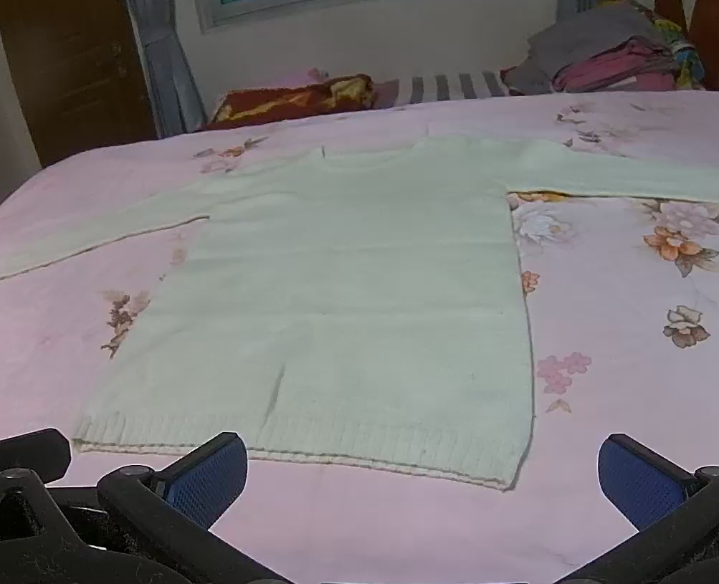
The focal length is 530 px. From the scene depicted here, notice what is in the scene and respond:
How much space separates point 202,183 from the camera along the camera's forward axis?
0.803 meters

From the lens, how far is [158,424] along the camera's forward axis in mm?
398

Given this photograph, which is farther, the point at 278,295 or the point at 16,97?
the point at 16,97

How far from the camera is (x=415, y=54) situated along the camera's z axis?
222.3 centimetres

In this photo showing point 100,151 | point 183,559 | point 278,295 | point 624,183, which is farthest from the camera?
point 100,151

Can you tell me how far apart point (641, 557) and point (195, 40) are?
2.670 m

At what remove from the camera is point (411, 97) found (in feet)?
6.609

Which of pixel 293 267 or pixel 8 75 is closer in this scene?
pixel 293 267

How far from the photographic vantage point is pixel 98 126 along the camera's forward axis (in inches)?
99.03

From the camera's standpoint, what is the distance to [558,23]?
186.2cm

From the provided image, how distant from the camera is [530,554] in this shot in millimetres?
266

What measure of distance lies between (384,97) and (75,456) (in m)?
1.941

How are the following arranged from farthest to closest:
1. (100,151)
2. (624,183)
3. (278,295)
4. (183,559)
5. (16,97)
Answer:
1. (16,97)
2. (100,151)
3. (624,183)
4. (278,295)
5. (183,559)

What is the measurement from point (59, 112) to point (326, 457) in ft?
9.575

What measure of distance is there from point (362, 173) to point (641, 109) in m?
0.519

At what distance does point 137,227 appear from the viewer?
722 millimetres

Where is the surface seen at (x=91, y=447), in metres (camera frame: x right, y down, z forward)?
(-0.223, 0.123, 0.386)

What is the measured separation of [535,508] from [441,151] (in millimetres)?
570

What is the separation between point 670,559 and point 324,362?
14.98 inches

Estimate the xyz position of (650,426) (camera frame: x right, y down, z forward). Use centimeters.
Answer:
(19.5, 9.1, 31.5)

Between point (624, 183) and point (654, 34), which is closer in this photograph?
point (624, 183)

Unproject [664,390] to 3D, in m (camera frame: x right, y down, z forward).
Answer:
(0.219, 0.071, 0.338)

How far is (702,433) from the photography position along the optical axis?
300mm
